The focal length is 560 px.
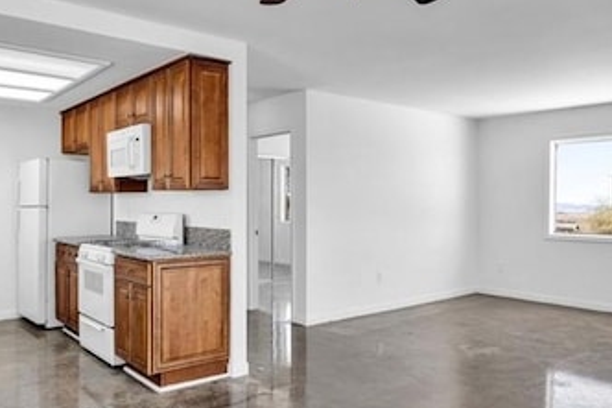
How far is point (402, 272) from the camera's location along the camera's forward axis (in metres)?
6.92

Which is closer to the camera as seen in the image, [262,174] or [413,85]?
[413,85]

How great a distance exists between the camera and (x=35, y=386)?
3718 millimetres

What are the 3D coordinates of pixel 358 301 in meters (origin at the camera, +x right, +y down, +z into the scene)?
(0.58, 1.11, 6.38)

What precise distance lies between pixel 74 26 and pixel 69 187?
8.38ft

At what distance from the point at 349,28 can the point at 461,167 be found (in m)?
4.32

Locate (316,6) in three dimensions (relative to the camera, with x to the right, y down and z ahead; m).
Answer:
(0.05, -1.19, 3.47)

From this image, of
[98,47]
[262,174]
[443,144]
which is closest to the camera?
[98,47]

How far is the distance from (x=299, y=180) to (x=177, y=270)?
238 centimetres

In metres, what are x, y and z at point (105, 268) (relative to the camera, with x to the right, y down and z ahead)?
(-1.54, 0.50, 4.23)

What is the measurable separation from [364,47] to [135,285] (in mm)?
2432

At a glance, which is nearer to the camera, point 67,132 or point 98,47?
point 98,47

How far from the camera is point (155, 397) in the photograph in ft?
11.8

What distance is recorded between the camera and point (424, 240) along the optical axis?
23.6ft

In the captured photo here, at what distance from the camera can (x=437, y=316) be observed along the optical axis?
637cm

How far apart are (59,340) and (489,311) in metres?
4.71

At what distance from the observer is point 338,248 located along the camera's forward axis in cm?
618

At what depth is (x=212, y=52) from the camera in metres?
4.02

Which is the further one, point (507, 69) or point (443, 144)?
point (443, 144)

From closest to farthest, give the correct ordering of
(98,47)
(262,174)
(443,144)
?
(98,47), (443,144), (262,174)

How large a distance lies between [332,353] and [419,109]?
3.57m

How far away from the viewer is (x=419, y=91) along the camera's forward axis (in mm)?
6020

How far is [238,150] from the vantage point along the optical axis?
4.18 m
